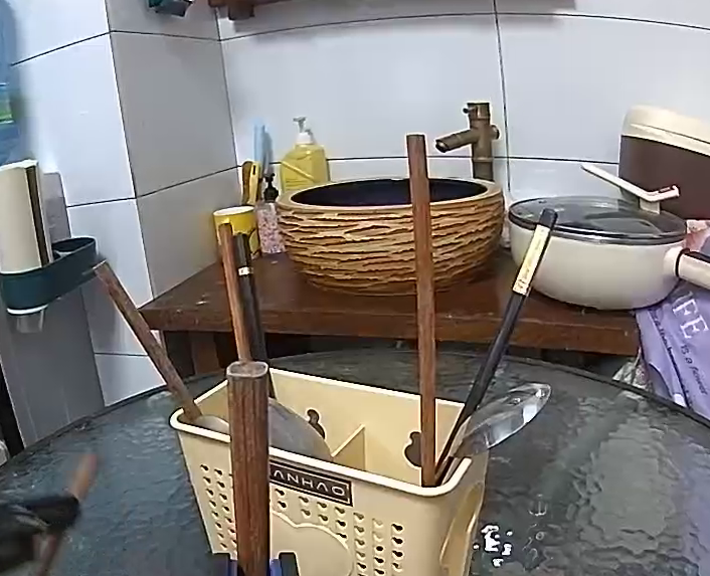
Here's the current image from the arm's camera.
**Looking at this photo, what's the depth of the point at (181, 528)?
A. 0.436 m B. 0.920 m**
A.

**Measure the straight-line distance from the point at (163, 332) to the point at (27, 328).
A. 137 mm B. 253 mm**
B.

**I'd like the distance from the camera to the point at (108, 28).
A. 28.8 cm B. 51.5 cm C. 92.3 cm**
C.

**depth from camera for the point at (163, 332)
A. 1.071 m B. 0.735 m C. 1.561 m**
A.

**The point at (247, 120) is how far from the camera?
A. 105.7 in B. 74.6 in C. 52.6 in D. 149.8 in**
C.

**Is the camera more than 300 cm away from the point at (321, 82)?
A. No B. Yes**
A.

